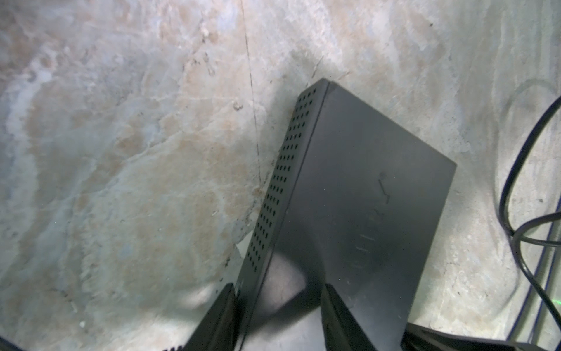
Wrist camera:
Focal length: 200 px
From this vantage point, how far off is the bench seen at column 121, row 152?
about 8.6 cm
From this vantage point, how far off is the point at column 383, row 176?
about 10.1 cm
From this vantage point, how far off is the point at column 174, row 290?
about 9.8 cm
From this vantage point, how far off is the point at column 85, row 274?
about 8.5 cm
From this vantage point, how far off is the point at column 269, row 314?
about 8.6 cm
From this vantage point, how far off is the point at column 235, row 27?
about 9.6 cm
